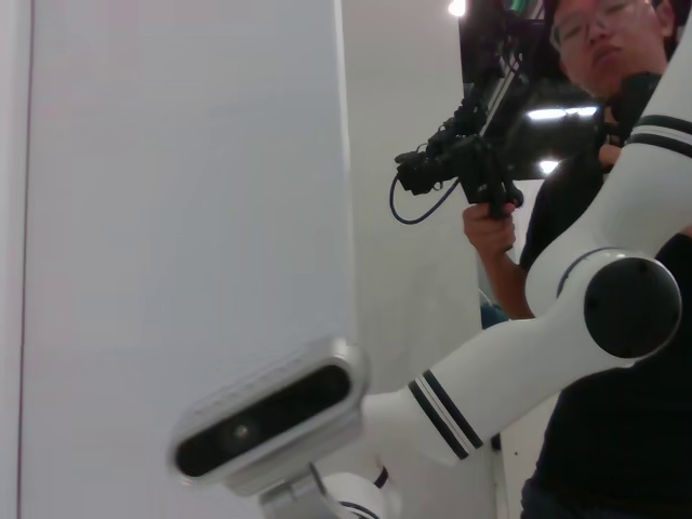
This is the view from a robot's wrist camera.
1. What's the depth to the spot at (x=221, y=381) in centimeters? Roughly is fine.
77 cm from the camera.
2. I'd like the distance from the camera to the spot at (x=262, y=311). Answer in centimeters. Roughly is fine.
I'd say 77 cm.
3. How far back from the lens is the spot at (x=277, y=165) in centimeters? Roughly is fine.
Approximately 80 cm.
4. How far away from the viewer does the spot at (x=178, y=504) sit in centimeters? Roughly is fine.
That's 74 cm.
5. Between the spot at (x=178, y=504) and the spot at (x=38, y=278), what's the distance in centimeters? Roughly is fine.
I'd say 31 cm.
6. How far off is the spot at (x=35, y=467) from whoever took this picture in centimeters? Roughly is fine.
About 76 cm.
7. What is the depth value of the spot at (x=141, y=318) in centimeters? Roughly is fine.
78 cm.
